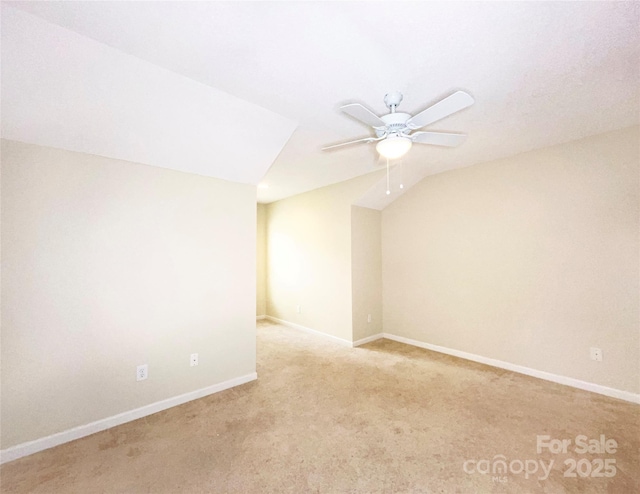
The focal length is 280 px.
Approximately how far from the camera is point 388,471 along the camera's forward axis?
1758mm

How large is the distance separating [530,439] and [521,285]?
1.72 metres

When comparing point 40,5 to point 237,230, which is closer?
point 40,5

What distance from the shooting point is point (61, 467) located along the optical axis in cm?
179

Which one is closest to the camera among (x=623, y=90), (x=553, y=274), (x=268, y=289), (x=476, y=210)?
(x=623, y=90)

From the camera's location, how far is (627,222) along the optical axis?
2.62 meters

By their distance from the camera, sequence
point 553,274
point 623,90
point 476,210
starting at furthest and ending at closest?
point 476,210 → point 553,274 → point 623,90

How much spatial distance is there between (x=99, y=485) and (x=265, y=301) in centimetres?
431

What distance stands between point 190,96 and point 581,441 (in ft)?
12.3

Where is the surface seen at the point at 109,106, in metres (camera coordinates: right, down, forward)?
(-1.44, -0.96, 1.92)

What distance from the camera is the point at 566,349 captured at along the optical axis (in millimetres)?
2928

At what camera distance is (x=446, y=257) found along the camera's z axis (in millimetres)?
3912

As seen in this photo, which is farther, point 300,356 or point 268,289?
point 268,289

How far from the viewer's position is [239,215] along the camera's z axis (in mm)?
3066

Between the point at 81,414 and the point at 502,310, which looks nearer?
the point at 81,414

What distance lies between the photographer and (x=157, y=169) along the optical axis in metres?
2.53

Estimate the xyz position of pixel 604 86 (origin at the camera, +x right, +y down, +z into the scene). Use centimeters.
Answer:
(202, -114, 199)

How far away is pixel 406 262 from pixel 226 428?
10.6ft

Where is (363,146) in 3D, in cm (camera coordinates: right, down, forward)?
(47, -109, 304)

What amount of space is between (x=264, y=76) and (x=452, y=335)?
3.74 metres

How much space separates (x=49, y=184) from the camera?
2035 millimetres

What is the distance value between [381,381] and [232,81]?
3.08 meters

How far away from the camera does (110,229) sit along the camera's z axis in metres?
2.27
